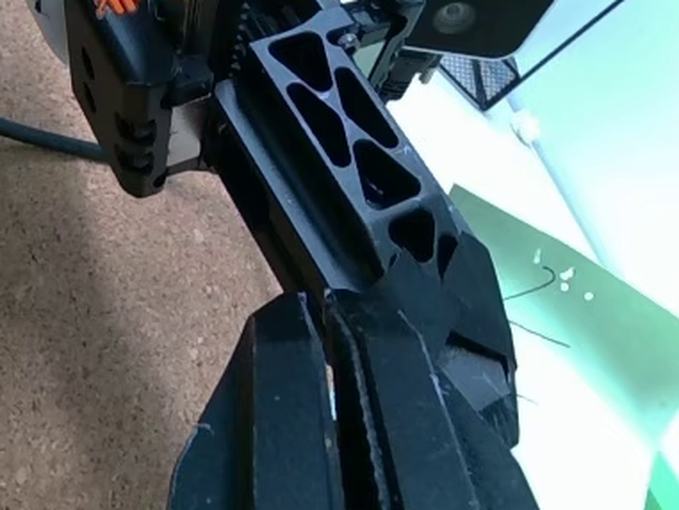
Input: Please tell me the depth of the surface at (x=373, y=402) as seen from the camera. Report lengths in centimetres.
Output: Approximately 7.3 centimetres
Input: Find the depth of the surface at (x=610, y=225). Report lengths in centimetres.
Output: Approximately 83.1 centimetres
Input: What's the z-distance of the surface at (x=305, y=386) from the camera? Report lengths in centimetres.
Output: Approximately 7.3 centimetres
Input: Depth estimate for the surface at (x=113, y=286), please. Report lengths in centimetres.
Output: Approximately 21.5 centimetres
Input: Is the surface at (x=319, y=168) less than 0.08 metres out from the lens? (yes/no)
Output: No
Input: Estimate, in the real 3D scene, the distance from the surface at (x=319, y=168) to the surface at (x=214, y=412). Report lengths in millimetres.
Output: Approximately 48 millimetres
